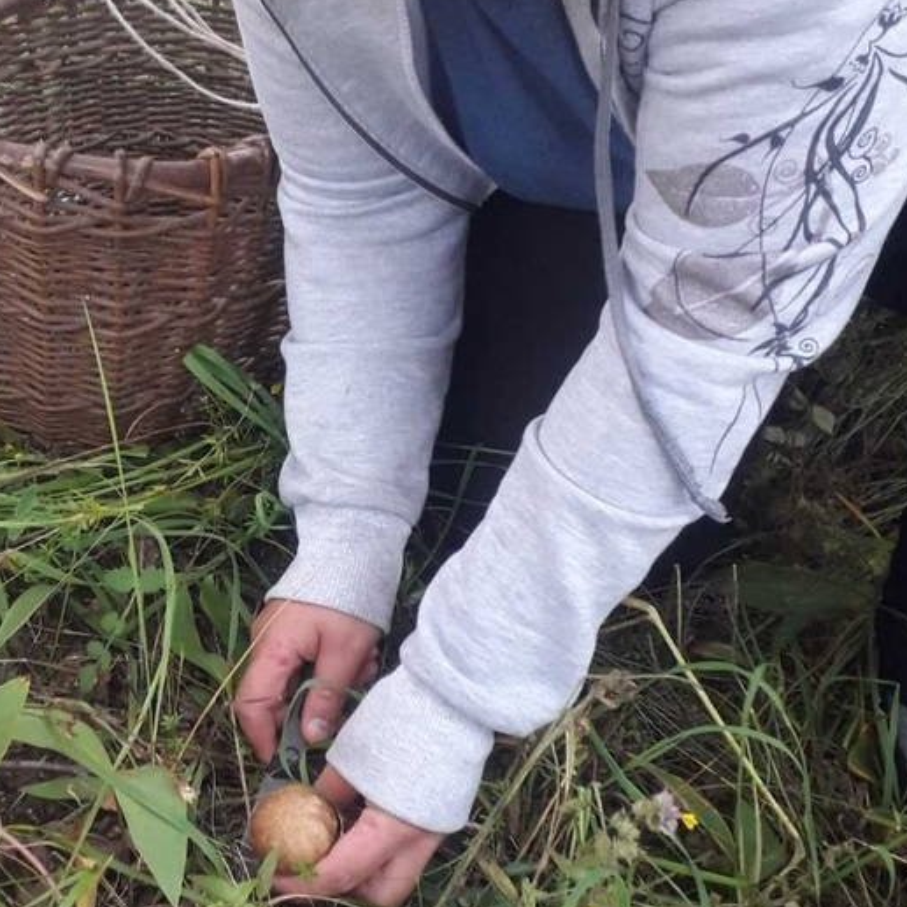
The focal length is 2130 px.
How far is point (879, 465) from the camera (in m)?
1.669
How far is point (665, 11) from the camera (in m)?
1.185
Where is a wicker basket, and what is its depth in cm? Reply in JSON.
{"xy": [92, 207], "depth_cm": 152.2}
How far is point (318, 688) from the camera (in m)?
1.450
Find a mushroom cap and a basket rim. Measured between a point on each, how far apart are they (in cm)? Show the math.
Mushroom cap: at (293, 827), depth ≈ 135.7 cm
Basket rim: at (65, 158), depth ≈ 150.8 cm
Difference in the image plane ≈ 47.0 cm
Depth difference = 150.8 - 135.7 = 15.1 cm
Straight-line distance = sqrt(difference in the image plane^2 + depth difference^2) = sqrt(47.0^2 + 15.1^2) = 49.4 cm
